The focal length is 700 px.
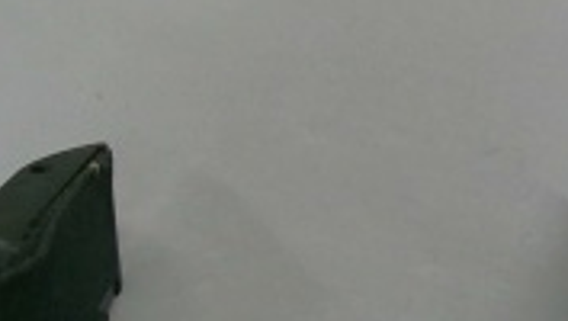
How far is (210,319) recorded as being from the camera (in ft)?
0.366

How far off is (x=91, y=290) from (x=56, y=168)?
16 millimetres

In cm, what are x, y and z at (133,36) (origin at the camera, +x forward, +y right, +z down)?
(13.6, -2.9, -2.4)

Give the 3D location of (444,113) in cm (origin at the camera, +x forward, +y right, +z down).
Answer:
(12.7, 3.0, -0.9)

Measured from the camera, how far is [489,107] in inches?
5.04

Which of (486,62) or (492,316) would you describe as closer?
(492,316)

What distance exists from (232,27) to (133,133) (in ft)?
0.095

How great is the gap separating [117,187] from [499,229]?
2.59 inches

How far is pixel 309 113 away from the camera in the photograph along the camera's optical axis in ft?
0.419

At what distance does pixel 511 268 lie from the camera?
0.115 m

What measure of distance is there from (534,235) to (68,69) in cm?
8.9

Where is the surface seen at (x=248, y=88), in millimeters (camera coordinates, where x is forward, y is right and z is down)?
(130, -6, -13)

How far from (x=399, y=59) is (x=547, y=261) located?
0.046 metres

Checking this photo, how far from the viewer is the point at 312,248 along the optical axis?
0.382 ft

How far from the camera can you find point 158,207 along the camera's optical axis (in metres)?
0.120

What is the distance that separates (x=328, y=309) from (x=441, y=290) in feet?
0.061

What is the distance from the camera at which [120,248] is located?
0.380 feet

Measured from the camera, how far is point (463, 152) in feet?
0.407

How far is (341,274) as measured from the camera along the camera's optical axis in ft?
0.376

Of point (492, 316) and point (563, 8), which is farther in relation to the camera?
point (563, 8)
